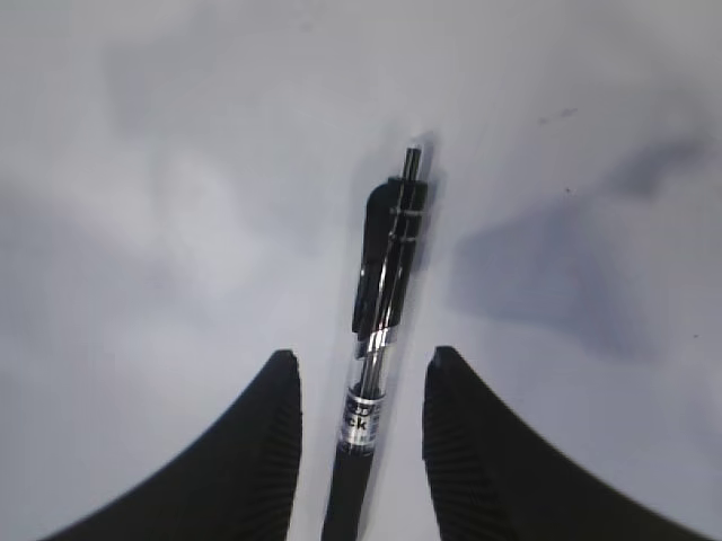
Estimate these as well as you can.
Fingertips to the pen: how far, in inches? Roughly is fine.
2

